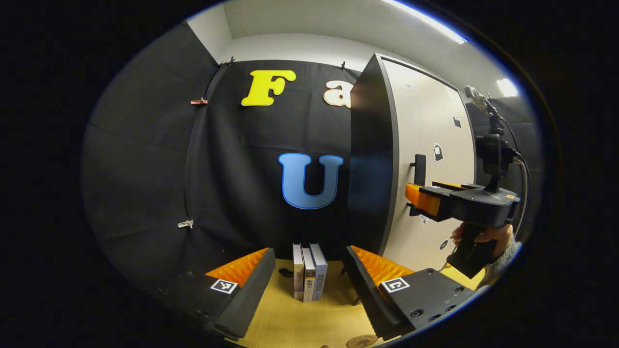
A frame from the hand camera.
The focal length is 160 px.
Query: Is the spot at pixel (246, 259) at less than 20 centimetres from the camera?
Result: Yes.
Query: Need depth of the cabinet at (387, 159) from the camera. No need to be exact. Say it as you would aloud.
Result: Thirty-four centimetres.
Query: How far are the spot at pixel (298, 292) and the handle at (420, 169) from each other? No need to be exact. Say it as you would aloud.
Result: Sixty centimetres.
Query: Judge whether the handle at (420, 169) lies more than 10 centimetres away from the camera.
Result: Yes.
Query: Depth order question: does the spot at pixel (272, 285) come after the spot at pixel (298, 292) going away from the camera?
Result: Yes.
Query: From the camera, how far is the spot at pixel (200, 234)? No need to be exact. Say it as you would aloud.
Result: Sixty-three centimetres.
